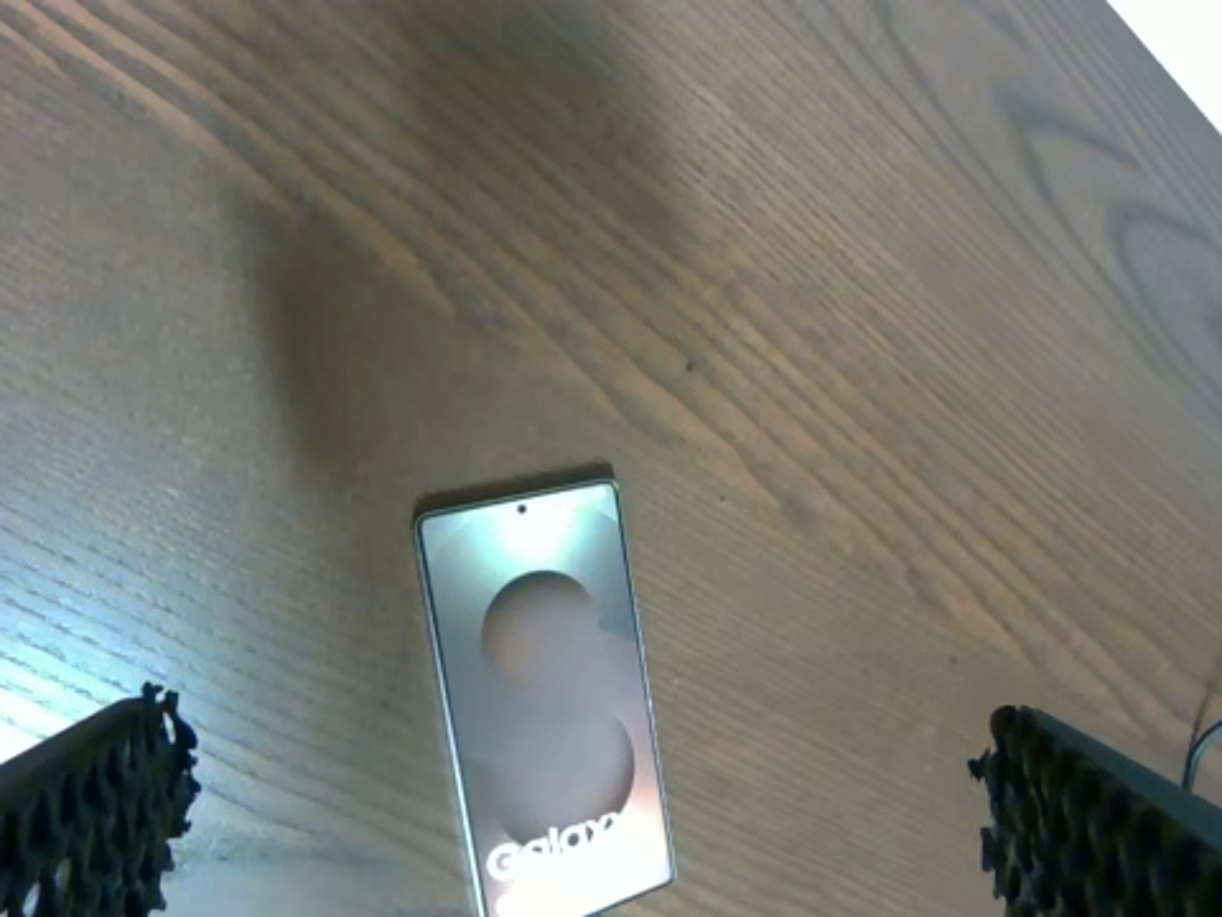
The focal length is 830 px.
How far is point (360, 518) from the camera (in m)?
0.284
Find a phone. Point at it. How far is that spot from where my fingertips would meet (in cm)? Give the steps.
Where the fingertips would meet: at (594, 753), depth ≈ 9.5 cm
Phone: at (525, 561), depth ≈ 29.9 cm
Forward = object depth - fingertip depth = 29.9 - 9.5 = 20.4 cm
Right of the fingertips ≈ -2.7 cm
Down from the fingertips ≈ 0.3 cm
Distance = √(forward² + right² + down²) = √(20.4² + (-2.7)² + 0.3²) = 20.6 cm
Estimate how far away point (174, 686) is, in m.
0.260
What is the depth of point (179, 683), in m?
0.260
